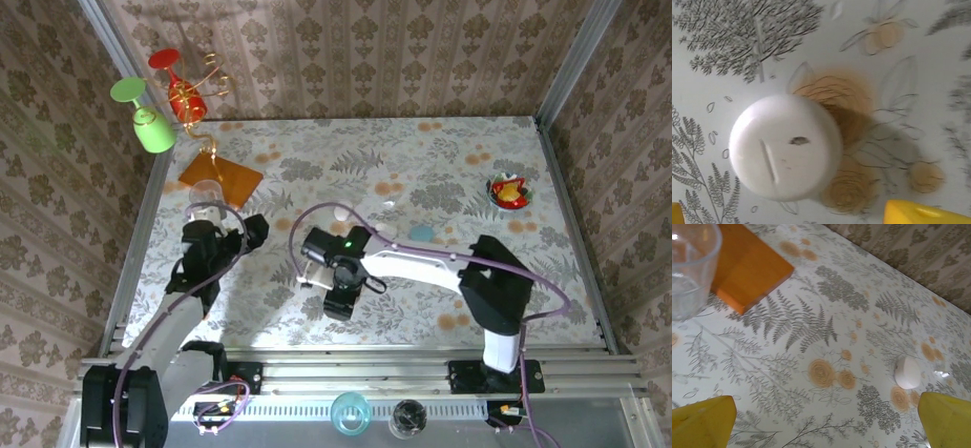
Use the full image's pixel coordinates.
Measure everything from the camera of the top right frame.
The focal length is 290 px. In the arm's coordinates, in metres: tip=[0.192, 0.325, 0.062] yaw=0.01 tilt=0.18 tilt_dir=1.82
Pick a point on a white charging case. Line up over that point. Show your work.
White charging case: pixel (784, 146)
Where the gripper would land: (786, 173)
Gap right in the image ~ 0.000 m
Gap up in the image ~ 0.013 m
Image right, in the arm's axes = (cos(yaw), sin(yaw)) = (cos(0.01), sin(0.01)) = (1.000, 0.010)
Image up, in the arm's axes = (-sin(yaw), cos(yaw)) = (-0.010, 1.000)
Move = gap right * image right + gap up * image up = 0.000 * (1.000, 0.010) + 0.013 * (-0.010, 1.000) = (0.000, 0.013) m
New position = tip + move = (0.192, 0.325) + (0.000, 0.013) = (0.192, 0.338) m
Length of the move = sqrt(0.000**2 + 0.013**2) = 0.013 m
Lined up to begin with (within 0.02 m)? 0.013 < 0.02, so yes
